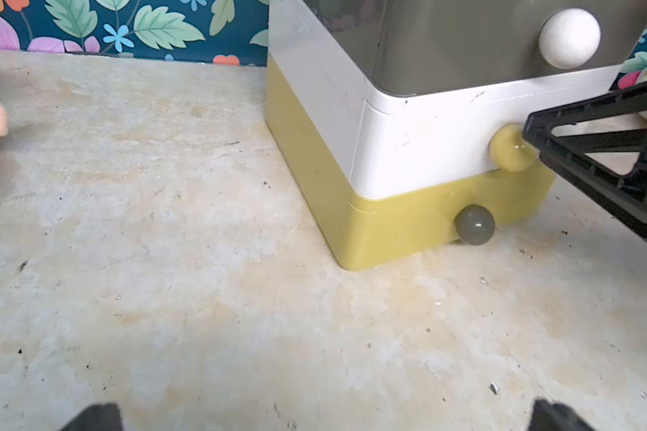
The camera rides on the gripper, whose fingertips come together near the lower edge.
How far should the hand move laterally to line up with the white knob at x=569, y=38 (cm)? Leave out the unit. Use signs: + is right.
12.4
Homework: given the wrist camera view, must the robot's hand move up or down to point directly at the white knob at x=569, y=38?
up
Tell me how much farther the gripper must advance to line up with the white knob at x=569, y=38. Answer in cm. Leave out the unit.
17.3
